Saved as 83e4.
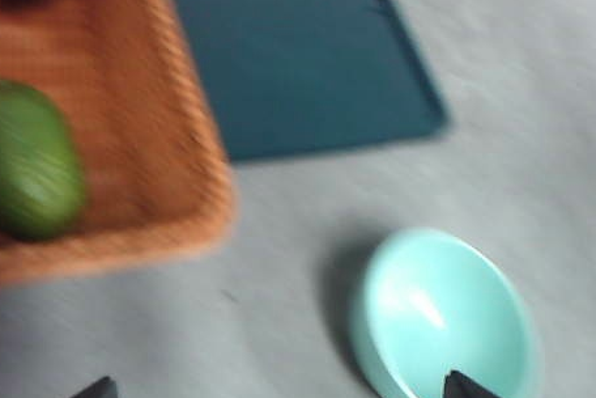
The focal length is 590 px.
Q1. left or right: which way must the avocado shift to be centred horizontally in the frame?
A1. right

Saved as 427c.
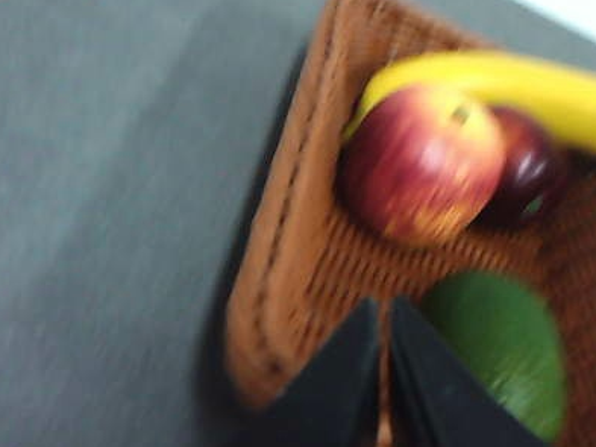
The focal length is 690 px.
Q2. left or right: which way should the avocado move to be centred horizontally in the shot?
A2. left

